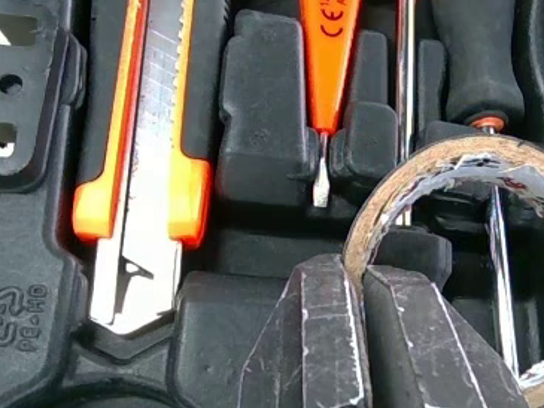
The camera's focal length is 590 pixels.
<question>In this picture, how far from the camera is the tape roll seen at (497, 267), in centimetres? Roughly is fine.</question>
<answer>14 centimetres</answer>
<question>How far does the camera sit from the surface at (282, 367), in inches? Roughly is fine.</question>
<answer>3 inches</answer>
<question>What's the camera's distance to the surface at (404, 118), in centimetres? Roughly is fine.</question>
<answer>15 centimetres</answer>
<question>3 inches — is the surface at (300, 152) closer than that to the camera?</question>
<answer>No</answer>
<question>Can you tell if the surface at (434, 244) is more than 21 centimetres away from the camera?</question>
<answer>No</answer>
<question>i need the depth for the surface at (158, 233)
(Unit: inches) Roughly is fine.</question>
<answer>5 inches</answer>
